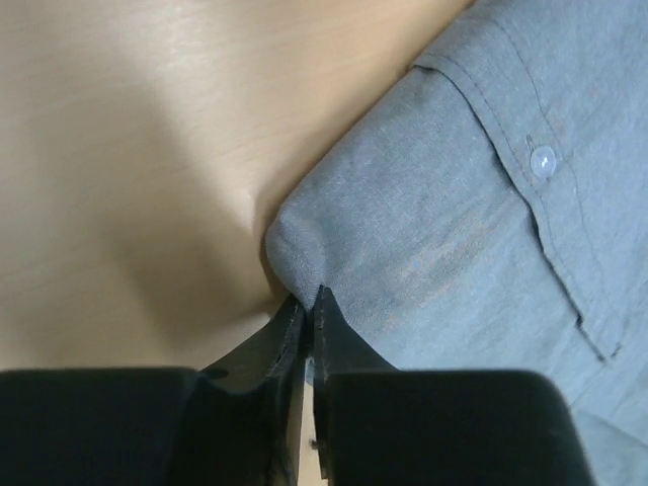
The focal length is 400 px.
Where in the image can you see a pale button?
(543,160)

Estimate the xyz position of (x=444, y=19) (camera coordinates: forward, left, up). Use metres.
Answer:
(0.149, -0.045, 0.085)

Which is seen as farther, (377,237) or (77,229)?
(377,237)

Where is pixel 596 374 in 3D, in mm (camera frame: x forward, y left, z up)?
(239, -164, -78)

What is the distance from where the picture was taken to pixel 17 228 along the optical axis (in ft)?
0.352

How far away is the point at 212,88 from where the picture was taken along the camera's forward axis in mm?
120

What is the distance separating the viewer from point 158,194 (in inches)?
4.78

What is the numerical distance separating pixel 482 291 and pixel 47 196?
0.165 meters

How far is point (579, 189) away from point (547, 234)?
0.027 meters

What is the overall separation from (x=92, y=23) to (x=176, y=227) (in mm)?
58

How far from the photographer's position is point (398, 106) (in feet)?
0.458

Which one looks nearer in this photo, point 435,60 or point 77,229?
point 77,229

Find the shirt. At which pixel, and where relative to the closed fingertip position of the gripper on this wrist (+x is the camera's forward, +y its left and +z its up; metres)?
(456, 253), offset (0.017, -0.059, 0.016)

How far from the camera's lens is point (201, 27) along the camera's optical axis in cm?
11.4

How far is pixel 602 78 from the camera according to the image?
0.176 m

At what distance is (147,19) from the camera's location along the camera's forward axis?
0.353 feet

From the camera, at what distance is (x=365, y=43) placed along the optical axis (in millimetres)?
138

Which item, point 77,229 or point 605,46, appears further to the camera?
point 605,46

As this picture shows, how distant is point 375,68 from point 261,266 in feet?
0.267
